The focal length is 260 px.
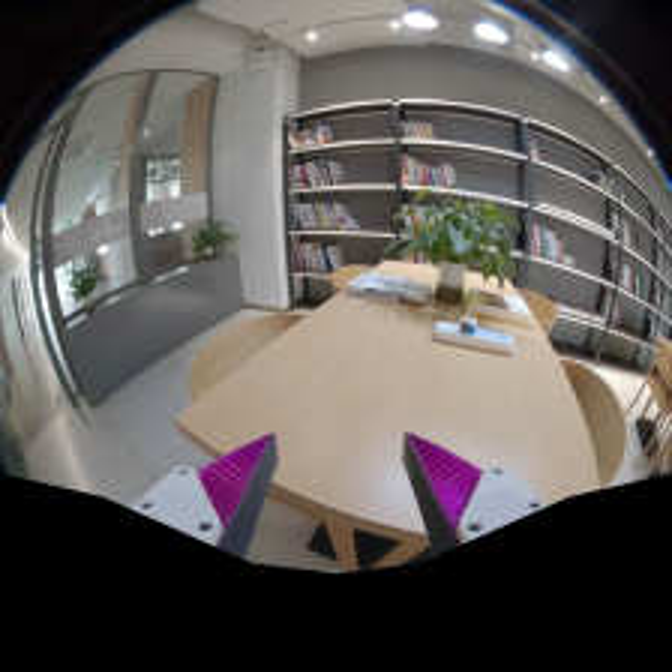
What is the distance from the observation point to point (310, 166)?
2.048m

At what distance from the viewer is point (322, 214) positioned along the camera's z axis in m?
2.245

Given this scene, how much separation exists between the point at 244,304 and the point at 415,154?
235.6cm

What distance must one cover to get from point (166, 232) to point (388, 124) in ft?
7.693

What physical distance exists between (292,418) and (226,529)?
315mm

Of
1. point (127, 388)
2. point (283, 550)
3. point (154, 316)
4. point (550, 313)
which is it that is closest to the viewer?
point (283, 550)

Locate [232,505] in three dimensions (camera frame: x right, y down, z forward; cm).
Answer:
(-4.0, 6.5, 7.9)

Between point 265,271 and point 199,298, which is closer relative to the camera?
point 199,298

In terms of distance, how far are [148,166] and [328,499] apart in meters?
2.876

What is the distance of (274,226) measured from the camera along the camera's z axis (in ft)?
7.500

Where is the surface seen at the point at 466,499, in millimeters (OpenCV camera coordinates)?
(51, 64, 77)

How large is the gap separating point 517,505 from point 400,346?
1.624ft

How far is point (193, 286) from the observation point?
6.991 ft

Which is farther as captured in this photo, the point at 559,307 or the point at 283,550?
the point at 559,307

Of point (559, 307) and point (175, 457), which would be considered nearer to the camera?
point (175, 457)

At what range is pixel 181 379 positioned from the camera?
1676 millimetres

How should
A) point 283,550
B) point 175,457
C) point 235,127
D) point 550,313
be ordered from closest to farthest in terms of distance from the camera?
point 283,550
point 550,313
point 175,457
point 235,127

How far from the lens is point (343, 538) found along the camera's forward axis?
42.7cm

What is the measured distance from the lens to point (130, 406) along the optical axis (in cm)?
134.8

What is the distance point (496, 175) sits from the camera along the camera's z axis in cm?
159.2

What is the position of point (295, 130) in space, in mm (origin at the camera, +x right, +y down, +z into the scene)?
(-418, -2076, 2025)

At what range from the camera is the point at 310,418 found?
1.222 feet

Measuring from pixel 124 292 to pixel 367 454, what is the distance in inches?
88.26
